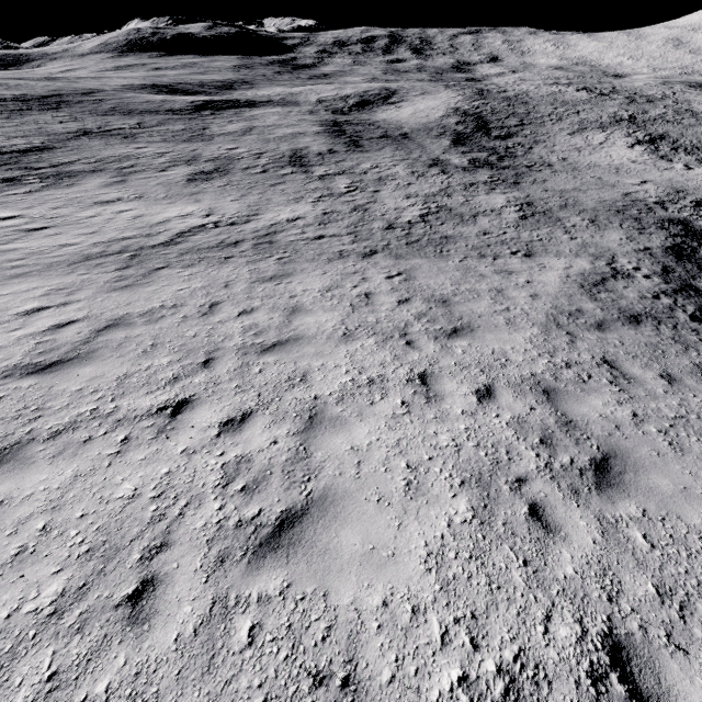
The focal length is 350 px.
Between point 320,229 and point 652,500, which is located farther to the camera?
point 320,229

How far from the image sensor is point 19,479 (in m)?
4.30

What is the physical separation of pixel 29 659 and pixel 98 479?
1.85m

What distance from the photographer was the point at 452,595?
322 centimetres

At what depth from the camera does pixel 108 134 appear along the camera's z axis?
112 feet

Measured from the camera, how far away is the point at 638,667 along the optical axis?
9.16ft

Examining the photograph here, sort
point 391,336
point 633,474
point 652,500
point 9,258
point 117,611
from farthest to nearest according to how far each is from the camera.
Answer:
point 9,258, point 391,336, point 633,474, point 652,500, point 117,611

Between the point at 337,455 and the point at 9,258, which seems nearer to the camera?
the point at 337,455

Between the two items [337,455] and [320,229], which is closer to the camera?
[337,455]

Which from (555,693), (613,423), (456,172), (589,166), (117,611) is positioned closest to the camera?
(555,693)

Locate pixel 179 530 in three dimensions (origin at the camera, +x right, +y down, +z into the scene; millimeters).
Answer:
(-1832, 1914, 3746)

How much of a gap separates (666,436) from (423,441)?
3.81 m

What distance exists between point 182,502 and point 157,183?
2464cm

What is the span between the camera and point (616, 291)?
11.7 m

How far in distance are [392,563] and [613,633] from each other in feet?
6.30

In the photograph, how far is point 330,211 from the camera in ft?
60.8

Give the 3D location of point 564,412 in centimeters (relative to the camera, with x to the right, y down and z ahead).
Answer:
(346, 100, 569)

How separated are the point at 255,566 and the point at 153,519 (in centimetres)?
134

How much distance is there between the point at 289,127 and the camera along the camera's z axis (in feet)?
126

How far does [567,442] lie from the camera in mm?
5074

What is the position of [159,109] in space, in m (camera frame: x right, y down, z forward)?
(-24.45, -30.90, 44.84)

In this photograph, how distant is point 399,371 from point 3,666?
223 inches

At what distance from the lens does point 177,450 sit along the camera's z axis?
4.76 metres
